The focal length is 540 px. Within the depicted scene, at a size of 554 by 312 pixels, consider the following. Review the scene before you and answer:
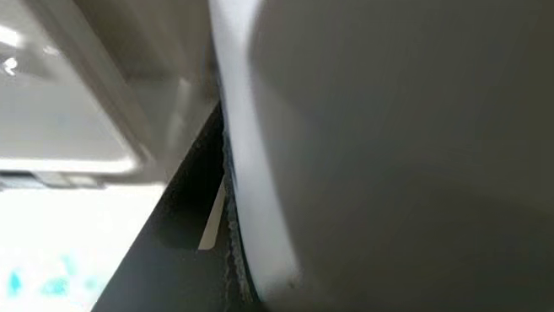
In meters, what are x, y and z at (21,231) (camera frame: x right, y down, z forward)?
(-0.194, 0.056, 0.428)

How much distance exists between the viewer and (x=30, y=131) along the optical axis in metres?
0.363

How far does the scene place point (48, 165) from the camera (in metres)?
0.398

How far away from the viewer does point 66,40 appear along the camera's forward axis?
0.939ft

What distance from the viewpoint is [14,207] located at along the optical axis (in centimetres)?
43.4

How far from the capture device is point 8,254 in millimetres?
423

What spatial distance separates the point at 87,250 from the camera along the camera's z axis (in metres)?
0.418

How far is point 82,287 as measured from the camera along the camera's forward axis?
410 millimetres

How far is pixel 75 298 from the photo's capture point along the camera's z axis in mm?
409

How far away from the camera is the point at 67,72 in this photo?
0.302 metres

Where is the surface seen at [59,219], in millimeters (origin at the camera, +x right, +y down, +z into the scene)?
(-166, 48, 427)
